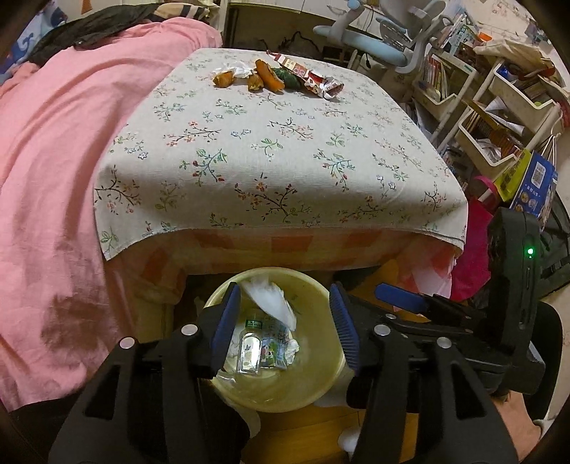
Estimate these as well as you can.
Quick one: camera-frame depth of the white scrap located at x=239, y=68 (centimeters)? 28.1 cm
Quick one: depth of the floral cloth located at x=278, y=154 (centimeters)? 20.4 cm
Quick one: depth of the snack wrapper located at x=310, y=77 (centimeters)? 32.1 cm
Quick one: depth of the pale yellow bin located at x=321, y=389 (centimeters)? 25.1 cm
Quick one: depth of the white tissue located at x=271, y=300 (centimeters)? 32.9 cm
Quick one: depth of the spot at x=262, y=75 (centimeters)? 29.2 cm
